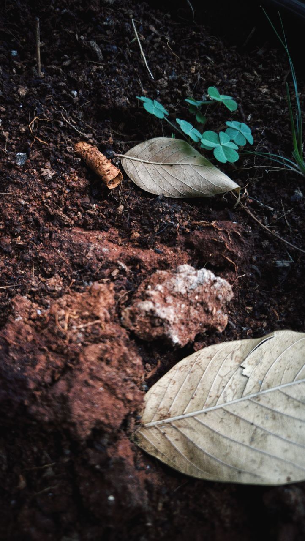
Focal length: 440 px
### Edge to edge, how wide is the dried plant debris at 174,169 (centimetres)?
3 cm.

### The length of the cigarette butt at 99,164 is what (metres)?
0.03 m.

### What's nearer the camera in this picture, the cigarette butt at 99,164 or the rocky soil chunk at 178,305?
The rocky soil chunk.

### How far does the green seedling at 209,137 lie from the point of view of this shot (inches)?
9 in.

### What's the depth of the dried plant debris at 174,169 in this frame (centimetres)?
21 cm.

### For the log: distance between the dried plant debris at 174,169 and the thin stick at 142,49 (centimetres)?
7 cm.

